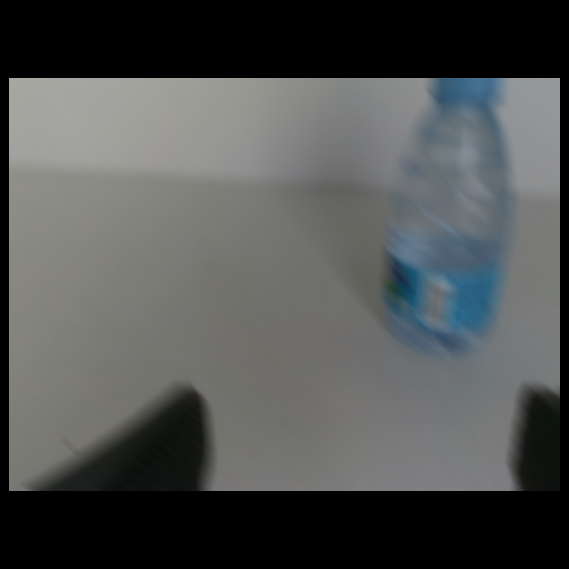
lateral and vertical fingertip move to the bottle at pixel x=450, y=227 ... Right by 53 mm, up by 7 mm
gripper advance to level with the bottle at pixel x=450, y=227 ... 167 mm
